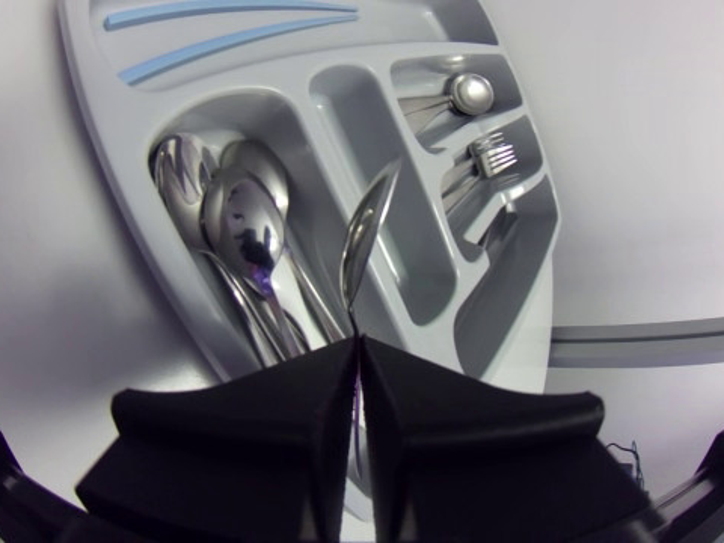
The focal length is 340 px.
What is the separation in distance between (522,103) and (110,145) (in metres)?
0.34

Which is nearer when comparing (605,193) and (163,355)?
(163,355)

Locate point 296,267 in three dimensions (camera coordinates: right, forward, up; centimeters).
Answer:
(-2.7, 14.1, 0.1)

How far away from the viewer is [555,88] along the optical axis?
1.510ft

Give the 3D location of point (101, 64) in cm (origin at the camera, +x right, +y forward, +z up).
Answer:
(-8.0, 6.8, 6.2)

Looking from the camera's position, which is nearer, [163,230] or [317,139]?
[163,230]

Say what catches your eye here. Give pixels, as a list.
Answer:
- held spoon (365, 227)

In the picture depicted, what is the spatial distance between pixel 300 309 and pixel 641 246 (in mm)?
697

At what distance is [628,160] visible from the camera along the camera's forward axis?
450 millimetres

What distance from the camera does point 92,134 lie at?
7.3cm

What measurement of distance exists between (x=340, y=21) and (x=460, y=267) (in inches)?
7.10

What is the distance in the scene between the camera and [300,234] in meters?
0.14

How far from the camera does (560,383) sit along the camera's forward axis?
0.81 meters

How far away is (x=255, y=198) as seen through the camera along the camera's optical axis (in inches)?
4.82

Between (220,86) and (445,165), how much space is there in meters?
0.12

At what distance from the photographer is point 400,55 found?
0.15 metres

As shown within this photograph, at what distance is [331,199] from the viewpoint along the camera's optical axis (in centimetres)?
12.7

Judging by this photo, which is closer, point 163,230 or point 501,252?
point 163,230
